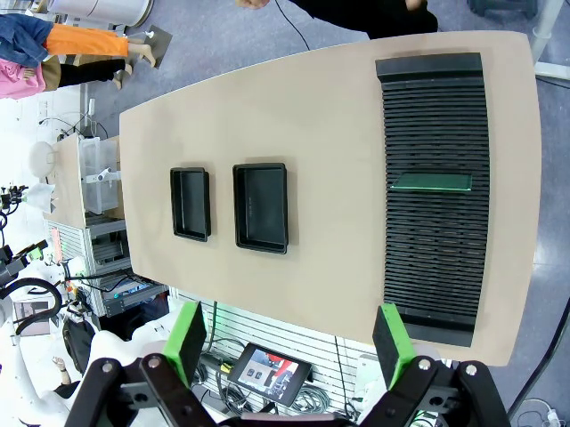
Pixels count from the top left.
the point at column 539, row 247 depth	1063 mm.
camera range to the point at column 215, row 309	1065 mm.
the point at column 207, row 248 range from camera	844 mm.
